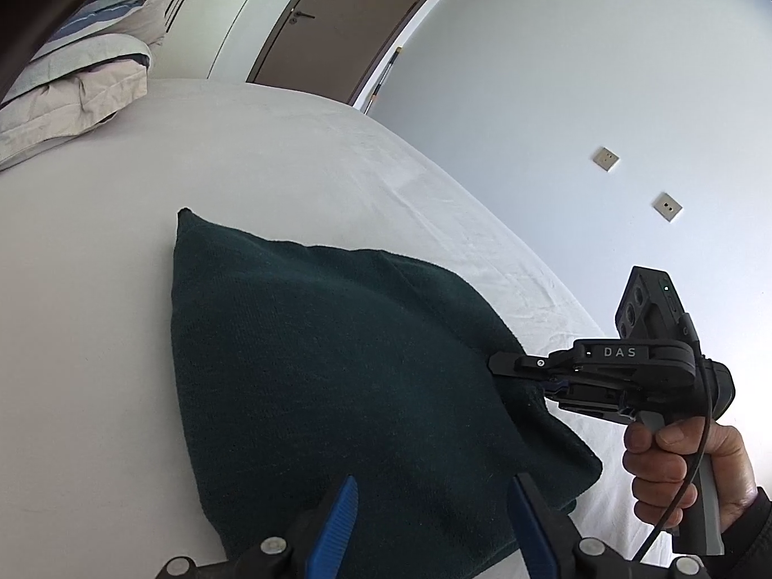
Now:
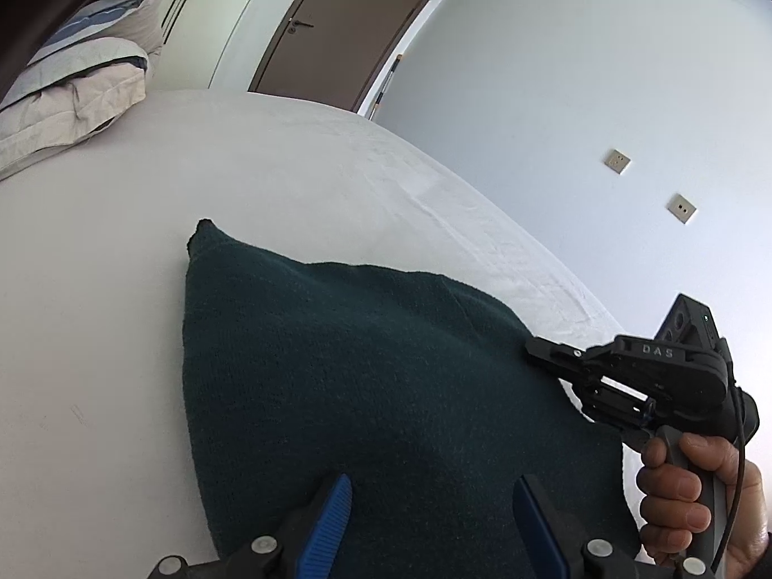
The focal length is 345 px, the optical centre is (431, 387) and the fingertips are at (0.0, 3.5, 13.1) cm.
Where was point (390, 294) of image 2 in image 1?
[335, 268]
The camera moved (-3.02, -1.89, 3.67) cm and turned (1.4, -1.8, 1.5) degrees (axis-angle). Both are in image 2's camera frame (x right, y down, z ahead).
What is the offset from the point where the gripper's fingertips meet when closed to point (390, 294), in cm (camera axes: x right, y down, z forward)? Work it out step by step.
Same point in image 1: (335, 268)
Lens distortion: too large to triangulate
Estimated depth ≈ 22.7 cm
Right of the camera ≈ -2.8 cm
Down from the camera ≈ -6.4 cm
From the fingertips = (right, down, depth) - fingertips = (-2.8, -6.4, 22.7) - (0.0, 3.5, 13.1) = (-2.8, -9.9, 9.6) cm
If I closed now, would that point be between the fingertips? no
